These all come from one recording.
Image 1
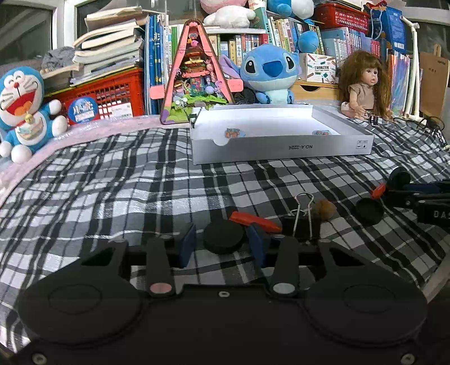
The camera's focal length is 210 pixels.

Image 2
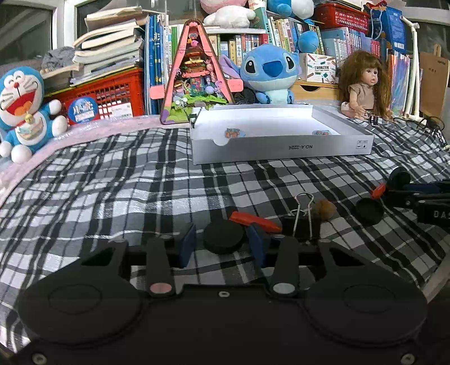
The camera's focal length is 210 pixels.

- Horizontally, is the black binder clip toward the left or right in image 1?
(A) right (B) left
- A
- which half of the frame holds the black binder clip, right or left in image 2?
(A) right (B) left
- A
